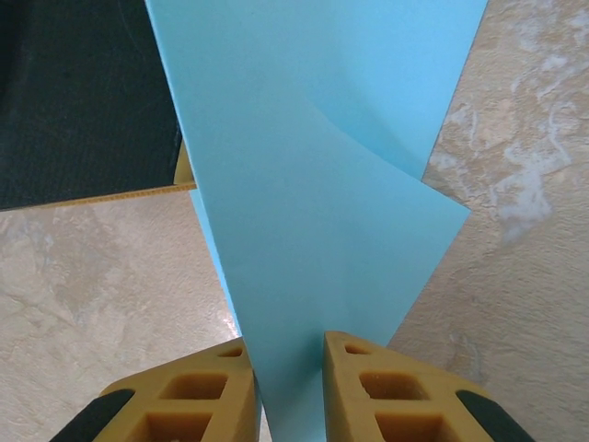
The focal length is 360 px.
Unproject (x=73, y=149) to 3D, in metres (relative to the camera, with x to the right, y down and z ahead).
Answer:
(-0.042, -0.013, 0.069)

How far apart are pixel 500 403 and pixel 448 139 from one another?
6.6 cm

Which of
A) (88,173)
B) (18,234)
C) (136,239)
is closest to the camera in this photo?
(88,173)

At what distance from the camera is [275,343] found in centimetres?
7.8

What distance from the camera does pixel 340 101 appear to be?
9.7cm

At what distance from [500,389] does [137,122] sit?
10.2cm

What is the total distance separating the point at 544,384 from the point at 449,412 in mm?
42

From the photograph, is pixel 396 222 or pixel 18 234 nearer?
pixel 396 222

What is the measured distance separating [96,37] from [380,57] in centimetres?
6.8

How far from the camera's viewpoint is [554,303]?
0.08 m

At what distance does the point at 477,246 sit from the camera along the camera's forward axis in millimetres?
91

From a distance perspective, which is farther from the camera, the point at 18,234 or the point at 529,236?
the point at 18,234

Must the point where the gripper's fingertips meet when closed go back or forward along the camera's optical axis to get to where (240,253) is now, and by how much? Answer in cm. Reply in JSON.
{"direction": "back", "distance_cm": 2.2}

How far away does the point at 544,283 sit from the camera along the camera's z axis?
0.08m

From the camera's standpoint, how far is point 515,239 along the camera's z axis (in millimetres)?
87

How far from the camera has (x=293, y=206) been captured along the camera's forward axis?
0.258ft

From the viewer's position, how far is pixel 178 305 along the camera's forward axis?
129 mm

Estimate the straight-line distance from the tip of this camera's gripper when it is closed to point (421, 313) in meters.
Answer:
0.03

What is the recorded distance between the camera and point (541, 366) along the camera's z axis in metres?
0.08

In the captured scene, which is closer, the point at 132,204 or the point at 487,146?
the point at 487,146

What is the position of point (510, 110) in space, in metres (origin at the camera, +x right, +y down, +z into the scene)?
(0.054, -0.027, 0.090)

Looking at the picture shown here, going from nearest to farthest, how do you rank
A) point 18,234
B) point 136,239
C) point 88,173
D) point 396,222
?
point 88,173
point 396,222
point 136,239
point 18,234

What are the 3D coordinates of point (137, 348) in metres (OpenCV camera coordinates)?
(-0.058, 0.049, 0.135)

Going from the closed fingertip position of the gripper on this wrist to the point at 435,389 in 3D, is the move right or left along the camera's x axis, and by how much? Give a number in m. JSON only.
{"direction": "right", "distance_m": 0.025}

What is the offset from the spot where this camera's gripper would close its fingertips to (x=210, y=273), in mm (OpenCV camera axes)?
(-29, -15, 30)
